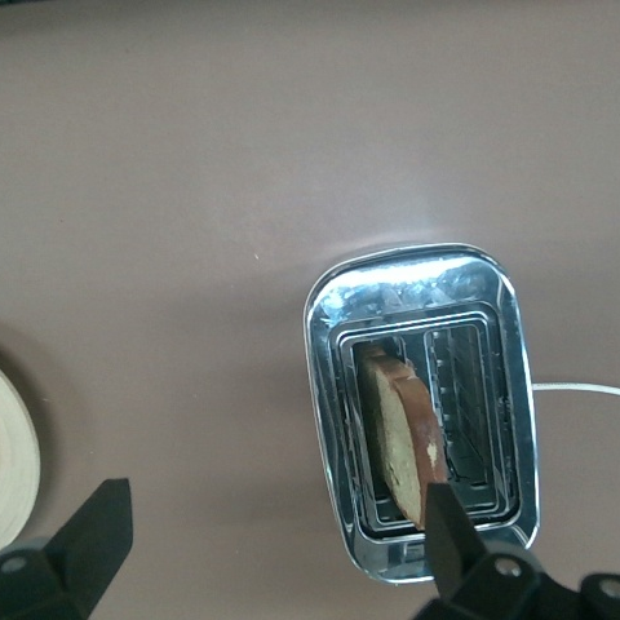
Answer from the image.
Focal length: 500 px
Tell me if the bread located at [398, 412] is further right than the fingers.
yes
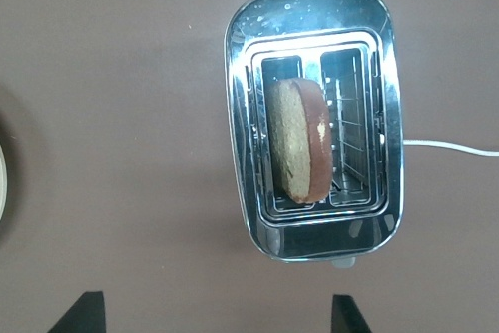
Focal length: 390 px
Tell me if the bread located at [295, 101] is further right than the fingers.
yes
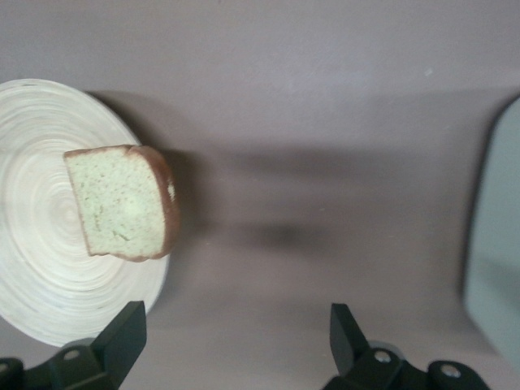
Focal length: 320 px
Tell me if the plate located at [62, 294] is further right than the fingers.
no
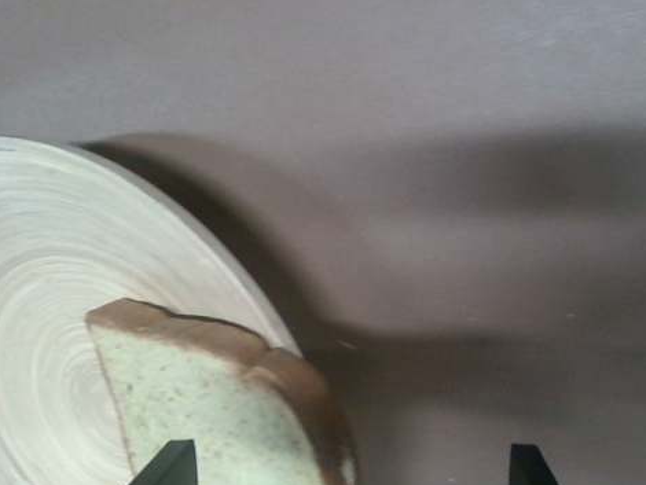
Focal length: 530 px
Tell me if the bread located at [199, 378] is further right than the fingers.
no
